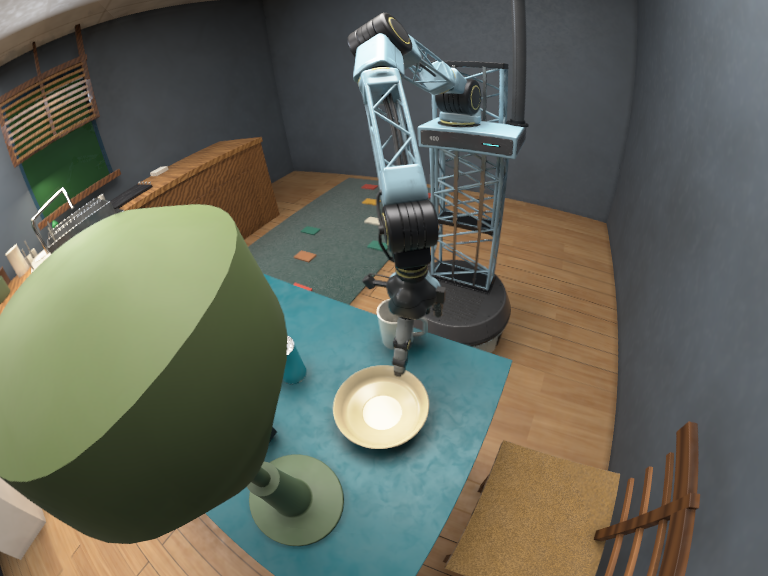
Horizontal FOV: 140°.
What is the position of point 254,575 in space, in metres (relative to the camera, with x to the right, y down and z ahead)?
(-0.540, 1.199, 0.833)

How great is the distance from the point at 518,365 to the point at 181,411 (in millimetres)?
1702

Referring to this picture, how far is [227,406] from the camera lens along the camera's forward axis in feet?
0.47

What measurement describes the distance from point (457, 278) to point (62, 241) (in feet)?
8.59

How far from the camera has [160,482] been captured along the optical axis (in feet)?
0.34

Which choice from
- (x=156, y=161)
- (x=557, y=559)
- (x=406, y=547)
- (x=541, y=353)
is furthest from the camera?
(x=156, y=161)

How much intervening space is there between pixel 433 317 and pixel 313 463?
3.380 ft

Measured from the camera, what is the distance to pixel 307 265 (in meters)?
2.41

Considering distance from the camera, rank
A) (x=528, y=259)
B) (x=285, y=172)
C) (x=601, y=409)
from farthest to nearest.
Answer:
(x=285, y=172)
(x=528, y=259)
(x=601, y=409)

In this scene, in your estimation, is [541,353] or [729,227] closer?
[729,227]

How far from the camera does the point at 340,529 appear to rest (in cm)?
45.7

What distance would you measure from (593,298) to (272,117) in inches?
167.78

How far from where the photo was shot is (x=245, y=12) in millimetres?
2570

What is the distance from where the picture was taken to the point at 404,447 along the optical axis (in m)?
0.58

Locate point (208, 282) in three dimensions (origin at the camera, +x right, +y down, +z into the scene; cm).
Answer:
(-9.2, -0.3, 14.6)

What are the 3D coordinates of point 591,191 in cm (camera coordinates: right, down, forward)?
(204.3, -95.0, 251.6)

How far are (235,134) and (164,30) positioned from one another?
1.66 metres

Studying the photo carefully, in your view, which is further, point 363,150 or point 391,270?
point 363,150

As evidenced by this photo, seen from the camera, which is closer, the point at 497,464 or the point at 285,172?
the point at 497,464

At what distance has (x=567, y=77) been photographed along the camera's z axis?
1.99 meters

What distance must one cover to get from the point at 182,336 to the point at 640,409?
155.7 cm

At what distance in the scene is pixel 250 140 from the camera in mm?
2610

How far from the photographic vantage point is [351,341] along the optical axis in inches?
32.02
